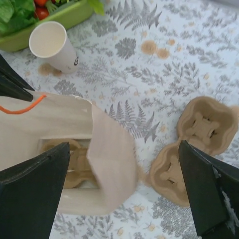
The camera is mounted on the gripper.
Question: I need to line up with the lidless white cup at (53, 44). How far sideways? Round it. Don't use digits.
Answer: left by eighteen centimetres

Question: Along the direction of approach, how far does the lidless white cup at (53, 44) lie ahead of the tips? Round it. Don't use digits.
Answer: thirty-seven centimetres

